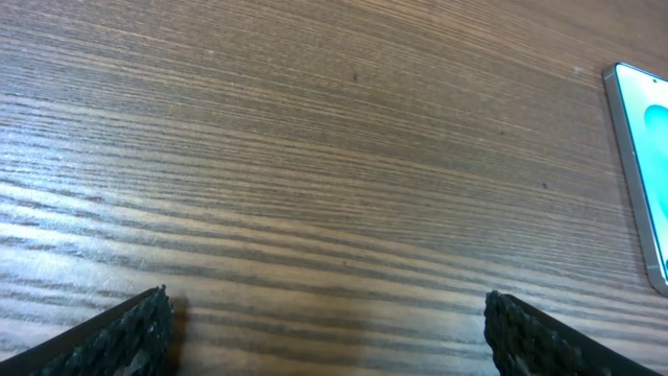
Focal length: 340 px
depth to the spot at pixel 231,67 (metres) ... 0.14
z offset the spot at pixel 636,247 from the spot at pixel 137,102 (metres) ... 0.05
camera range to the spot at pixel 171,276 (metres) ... 0.11
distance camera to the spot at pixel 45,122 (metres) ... 0.11
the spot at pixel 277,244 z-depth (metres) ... 0.12
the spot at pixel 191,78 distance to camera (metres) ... 0.13
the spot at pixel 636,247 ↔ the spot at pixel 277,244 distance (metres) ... 0.19
